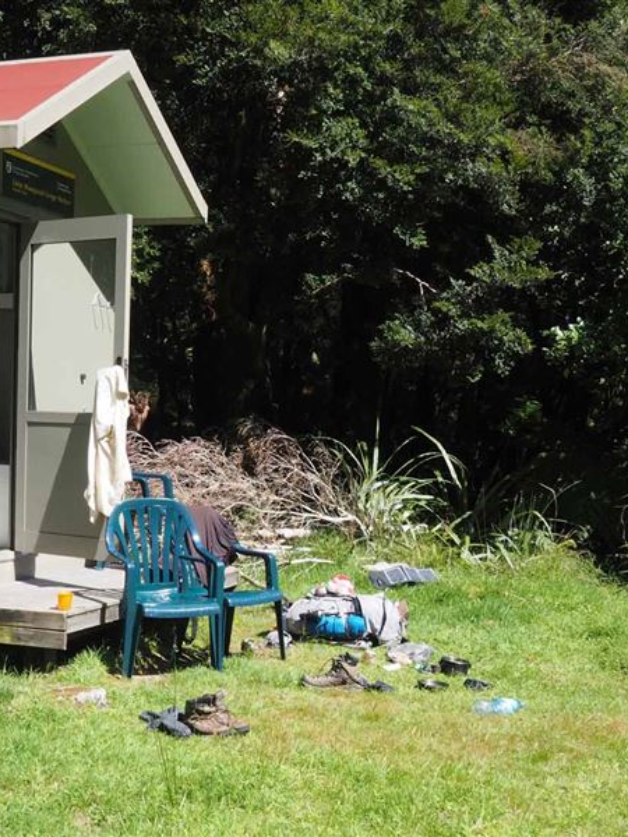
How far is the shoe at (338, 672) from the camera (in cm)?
641.8
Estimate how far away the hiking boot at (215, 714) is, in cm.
538.3
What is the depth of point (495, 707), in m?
6.062
